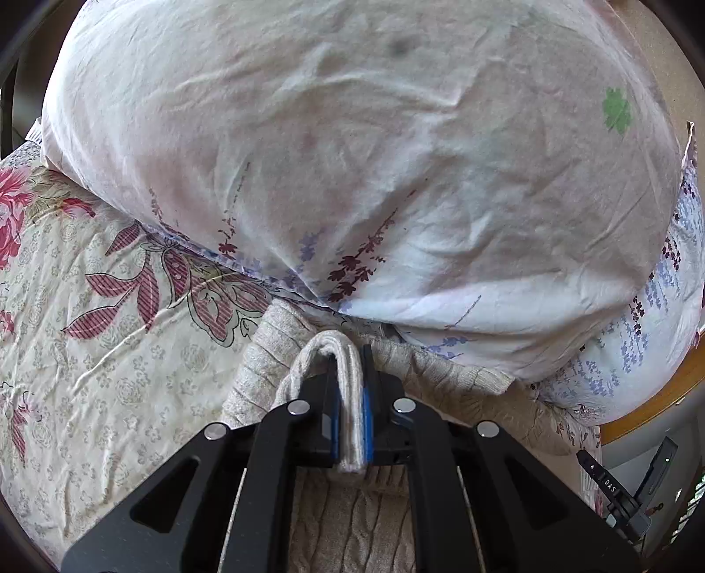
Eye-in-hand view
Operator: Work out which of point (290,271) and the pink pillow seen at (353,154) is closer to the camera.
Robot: The pink pillow seen at (353,154)
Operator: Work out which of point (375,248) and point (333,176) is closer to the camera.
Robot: Point (333,176)
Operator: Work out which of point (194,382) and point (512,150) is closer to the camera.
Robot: Point (512,150)
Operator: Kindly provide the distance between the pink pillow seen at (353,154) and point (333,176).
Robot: 1.1 centimetres
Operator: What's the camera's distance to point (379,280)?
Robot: 13.1 centimetres
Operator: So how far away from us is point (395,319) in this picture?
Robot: 14.2 centimetres
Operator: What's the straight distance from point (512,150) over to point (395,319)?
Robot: 9.9 centimetres
